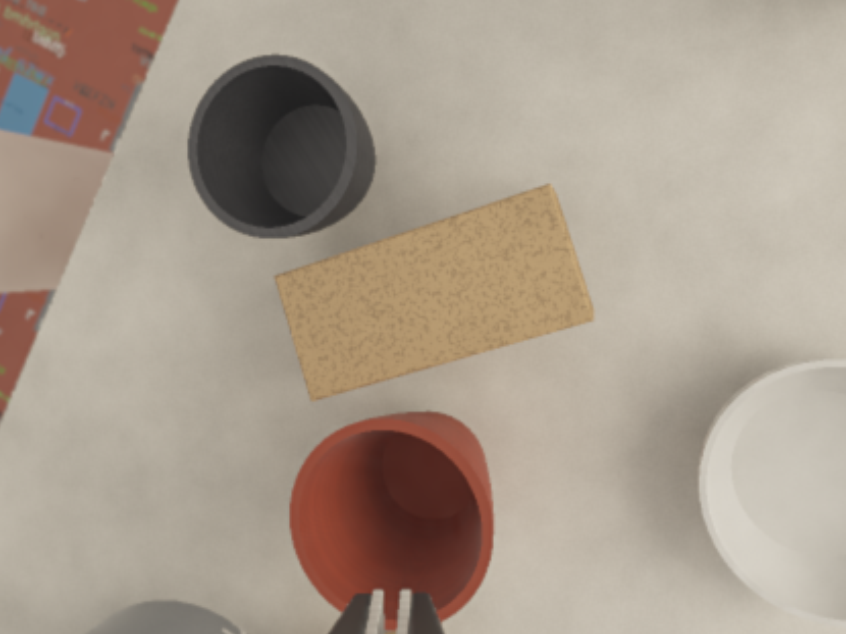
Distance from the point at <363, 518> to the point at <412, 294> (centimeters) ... 7.5
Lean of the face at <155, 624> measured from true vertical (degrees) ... 0
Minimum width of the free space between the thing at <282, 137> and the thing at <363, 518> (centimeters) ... 5.5
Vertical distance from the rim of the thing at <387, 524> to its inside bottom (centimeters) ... 4.8
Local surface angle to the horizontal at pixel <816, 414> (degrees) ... 0
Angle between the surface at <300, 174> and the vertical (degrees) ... 90
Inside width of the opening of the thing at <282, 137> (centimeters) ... 4.7
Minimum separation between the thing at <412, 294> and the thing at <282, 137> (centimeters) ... 0.9
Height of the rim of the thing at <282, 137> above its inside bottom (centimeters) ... 3.2
